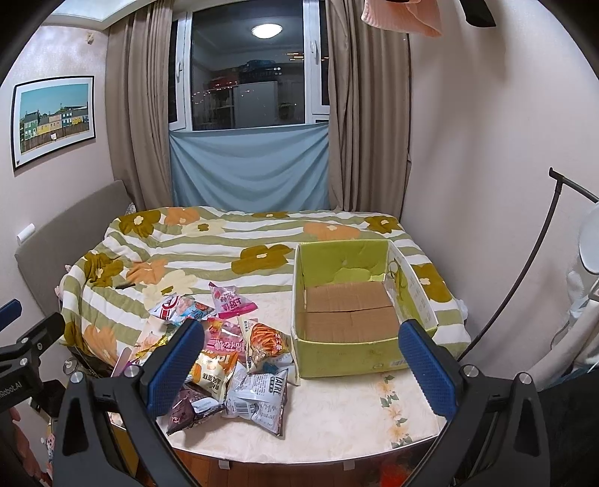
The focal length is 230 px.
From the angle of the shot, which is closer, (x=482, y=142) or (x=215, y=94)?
(x=482, y=142)

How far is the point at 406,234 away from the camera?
1195 mm

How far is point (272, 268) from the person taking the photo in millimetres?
968

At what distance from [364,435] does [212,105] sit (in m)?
1.902

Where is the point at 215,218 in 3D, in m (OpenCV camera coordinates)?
(-0.557, -0.248, 1.410)

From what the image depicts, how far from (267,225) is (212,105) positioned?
1.034 meters

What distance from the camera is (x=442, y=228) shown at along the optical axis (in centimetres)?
106.1

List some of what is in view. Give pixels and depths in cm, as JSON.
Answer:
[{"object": "empty green box", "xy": [348, 311], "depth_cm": 53.5}, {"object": "worktop", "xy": [337, 420], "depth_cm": 31.6}]

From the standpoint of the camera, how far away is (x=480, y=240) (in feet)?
2.500

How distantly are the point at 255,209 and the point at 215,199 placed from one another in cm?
33.5

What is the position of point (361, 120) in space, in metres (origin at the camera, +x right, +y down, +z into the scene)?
(0.394, -0.878, 1.269)

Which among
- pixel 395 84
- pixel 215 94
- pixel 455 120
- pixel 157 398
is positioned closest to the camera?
pixel 157 398

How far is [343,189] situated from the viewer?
4.963 ft

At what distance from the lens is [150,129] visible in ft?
3.714

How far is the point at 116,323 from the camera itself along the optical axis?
686 mm

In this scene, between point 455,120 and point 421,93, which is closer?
point 455,120

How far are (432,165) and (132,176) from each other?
6.617ft

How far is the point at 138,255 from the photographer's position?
1038mm
